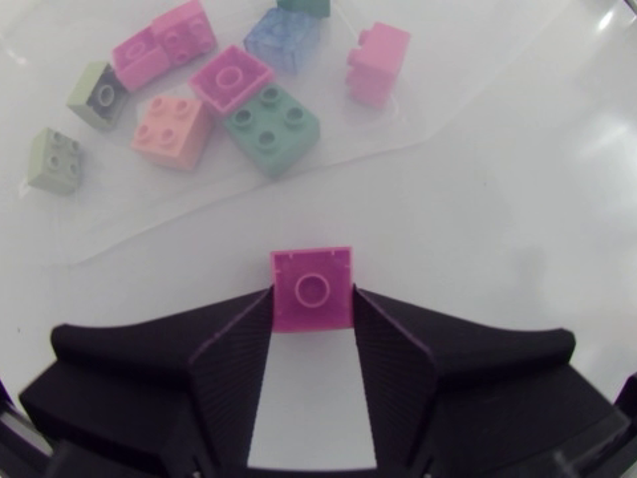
Q: Which would the camera see as farther away: the magenta brick @ (x=313, y=284) or the blue brick @ (x=283, y=39)?
A: the blue brick
Q: Work out whether the spot at (x=347, y=12) or the pale green brick @ (x=57, y=159) is the more distant one.
A: the spot at (x=347, y=12)
Q: Based on this photo, what's the distance between the spot at (x=445, y=302) and the salmon brick @ (x=173, y=128), in centimetres? No need to be exact.
A: approximately 15 cm
Q: How much distance separates the camera from the salmon brick @ (x=173, y=128), in centimetres? No need to be exact.
A: approximately 12 cm
Q: What's the depth of the spot at (x=445, y=302) in this frame, in centimetres? No need to be exact.
A: approximately 13 cm
